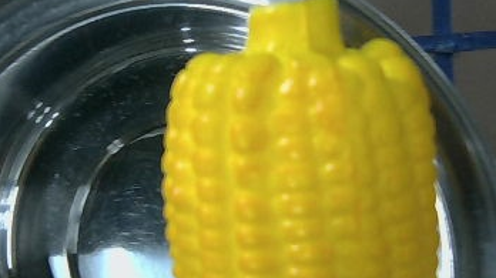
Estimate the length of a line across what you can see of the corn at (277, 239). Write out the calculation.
True span ≈ 5.1 cm
Opposite edges: (168, 239), (438, 239)
Apparent span = 438 - 168 = 270 px
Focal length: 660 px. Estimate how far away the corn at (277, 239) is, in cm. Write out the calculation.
Distance = focal length × true span / apparent span = 660 × 5.1 / 270 = 12.5 cm
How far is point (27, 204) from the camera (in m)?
0.31
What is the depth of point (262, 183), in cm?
11.5
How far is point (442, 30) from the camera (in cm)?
35.8
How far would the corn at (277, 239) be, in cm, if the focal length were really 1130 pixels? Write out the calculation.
Distance = focal length × true span / apparent span = 1130 × 5.1 / 270 = 21.3 cm
